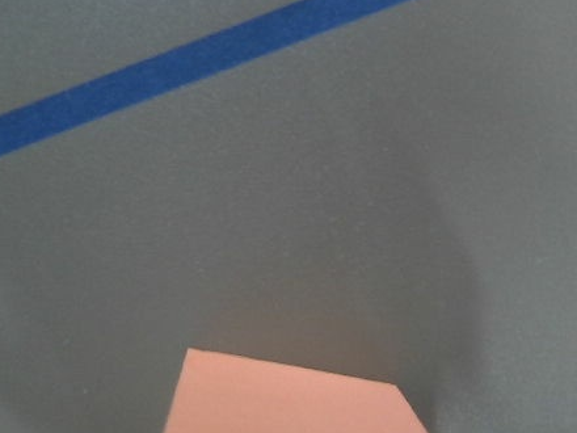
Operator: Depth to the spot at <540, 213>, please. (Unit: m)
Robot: 0.173 m
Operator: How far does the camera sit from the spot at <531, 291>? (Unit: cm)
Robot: 17.6 cm
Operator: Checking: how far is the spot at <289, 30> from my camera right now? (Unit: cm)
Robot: 16.3 cm
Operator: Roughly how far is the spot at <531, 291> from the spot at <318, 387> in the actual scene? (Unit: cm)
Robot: 6.9 cm
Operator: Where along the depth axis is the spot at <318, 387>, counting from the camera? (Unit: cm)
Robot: 15.5 cm
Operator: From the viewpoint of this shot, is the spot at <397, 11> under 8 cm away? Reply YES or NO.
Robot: NO
